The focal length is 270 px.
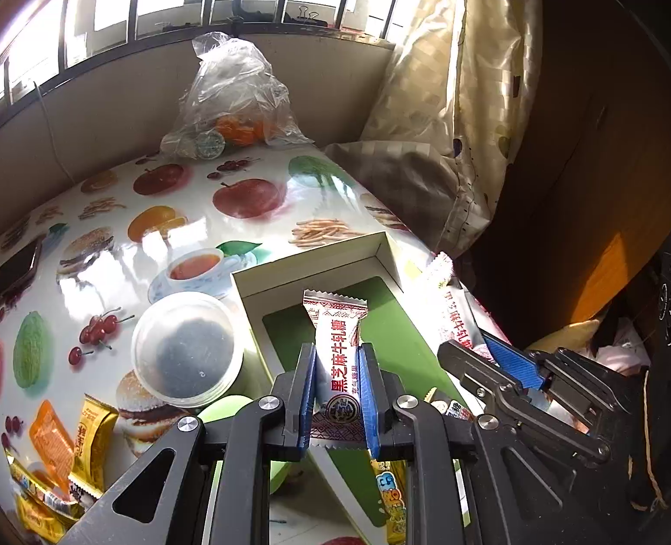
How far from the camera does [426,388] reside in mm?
192

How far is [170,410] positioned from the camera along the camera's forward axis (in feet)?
0.48

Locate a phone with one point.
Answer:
[13, 270]

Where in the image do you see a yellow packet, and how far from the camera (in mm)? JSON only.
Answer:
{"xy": [391, 500], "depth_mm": 119}

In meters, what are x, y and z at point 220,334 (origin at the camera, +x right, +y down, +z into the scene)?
(-0.064, 0.034, 0.135)

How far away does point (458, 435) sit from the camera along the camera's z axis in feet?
0.21

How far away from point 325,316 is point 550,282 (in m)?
0.88

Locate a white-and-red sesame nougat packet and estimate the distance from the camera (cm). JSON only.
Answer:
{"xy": [336, 340], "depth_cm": 11.4}

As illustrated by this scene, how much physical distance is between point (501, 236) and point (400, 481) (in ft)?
2.71

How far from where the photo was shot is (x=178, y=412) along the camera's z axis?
0.487ft

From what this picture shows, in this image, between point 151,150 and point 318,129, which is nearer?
point 151,150

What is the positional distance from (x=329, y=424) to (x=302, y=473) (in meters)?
0.09

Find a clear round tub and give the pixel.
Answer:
[187, 348]

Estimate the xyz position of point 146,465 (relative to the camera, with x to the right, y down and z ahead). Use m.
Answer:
(-0.050, 0.050, 0.043)

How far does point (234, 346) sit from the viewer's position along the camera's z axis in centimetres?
13.3

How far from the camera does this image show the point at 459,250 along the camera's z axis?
559 mm

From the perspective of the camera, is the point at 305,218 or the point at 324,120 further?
the point at 324,120

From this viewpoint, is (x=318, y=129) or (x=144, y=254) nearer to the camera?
(x=144, y=254)

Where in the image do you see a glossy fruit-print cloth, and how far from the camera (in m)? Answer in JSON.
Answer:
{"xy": [206, 201], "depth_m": 0.291}

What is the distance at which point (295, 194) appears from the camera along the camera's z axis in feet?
1.06

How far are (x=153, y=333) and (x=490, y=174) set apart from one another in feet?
2.10

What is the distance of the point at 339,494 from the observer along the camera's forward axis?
133mm

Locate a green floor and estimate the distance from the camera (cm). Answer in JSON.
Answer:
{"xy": [380, 331], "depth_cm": 21.9}
